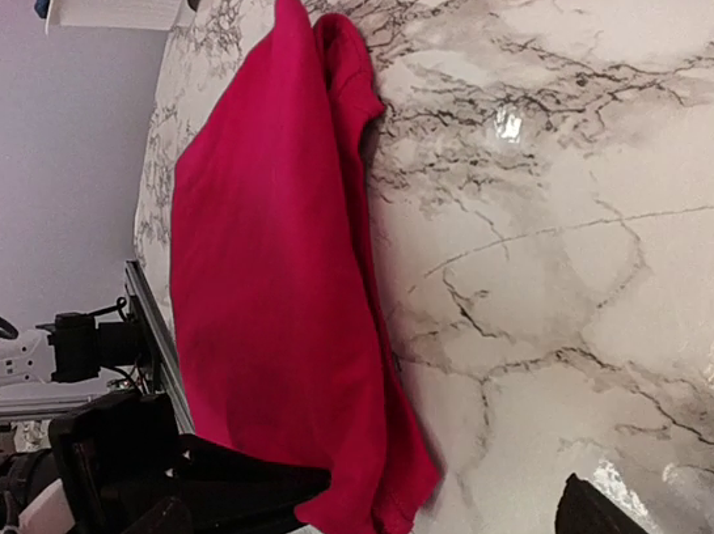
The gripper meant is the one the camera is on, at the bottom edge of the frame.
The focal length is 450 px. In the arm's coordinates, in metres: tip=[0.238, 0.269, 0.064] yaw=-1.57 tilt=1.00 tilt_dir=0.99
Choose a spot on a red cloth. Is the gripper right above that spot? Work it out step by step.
Red cloth: at (284, 241)
Where the gripper would land: (515, 464)
Gap right in the image ≈ -0.074 m
Gap up in the image ≈ 0.075 m
Image right, in the arm's axes = (cos(yaw), sin(yaw)) = (cos(-1.57), sin(-1.57)) = (0.001, -1.000)
Image up, in the arm's axes = (-sin(yaw), cos(yaw)) = (1.000, 0.001)
Move = gap right × image right + gap up × image up = -0.074 × (0.001, -1.000) + 0.075 × (1.000, 0.001) = (0.075, 0.074) m
Target = tip + move = (0.238, 0.269) + (0.075, 0.074) = (0.313, 0.343) m
Distance to move = √(0.075² + 0.074²) = 0.105 m
Lined up (within 0.02 m)? 0.105 ≥ 0.02, so no
